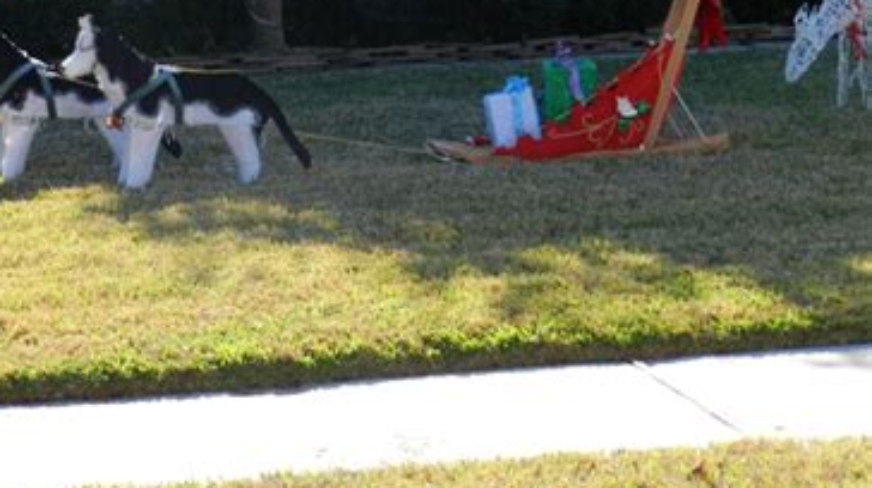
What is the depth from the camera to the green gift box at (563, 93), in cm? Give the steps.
Edge pixels: (554, 58), (554, 120)
True size across the line of sight ≈ 31.5 cm
Size in pixels = 120 − 58 = 62 px
Focal length ≈ 2050 px
Distance from the camera = focal length × true size / size in pixels = 2050 × 31.5 / 62 = 1041.5 cm
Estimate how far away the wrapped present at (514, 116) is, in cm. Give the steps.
Edge pixels: (505, 80), (515, 142)
True size across the line of sight ≈ 31.4 cm
Size in pixels = √((515 − 505)² + (142 − 80)²) = 63 px
Distance from the camera = focal length × true size / size in pixels = 2050 × 31.4 / 63 = 1021.7 cm
